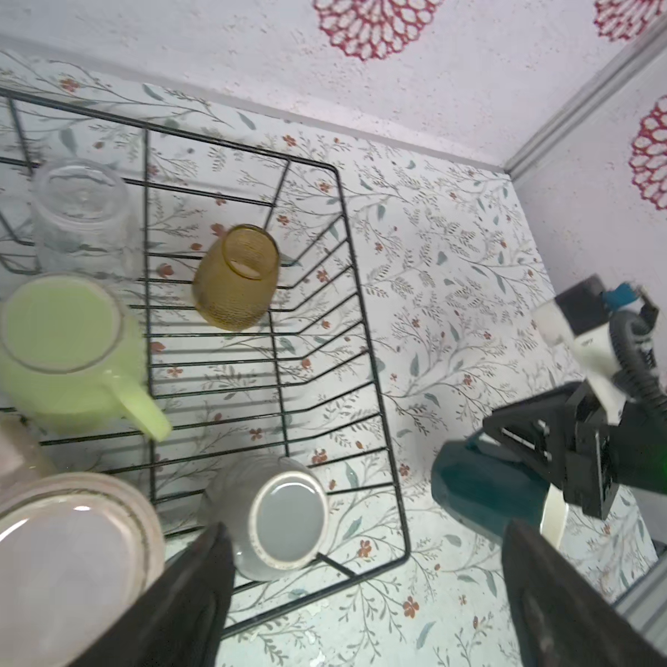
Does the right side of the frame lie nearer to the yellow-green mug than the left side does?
no
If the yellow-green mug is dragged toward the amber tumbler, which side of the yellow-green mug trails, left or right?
left
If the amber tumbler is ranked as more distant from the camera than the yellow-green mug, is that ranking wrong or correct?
correct
